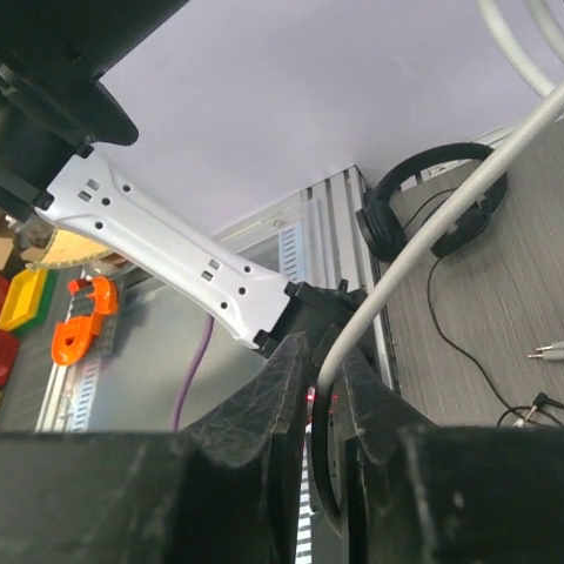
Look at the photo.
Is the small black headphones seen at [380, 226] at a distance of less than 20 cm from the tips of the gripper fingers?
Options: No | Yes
No
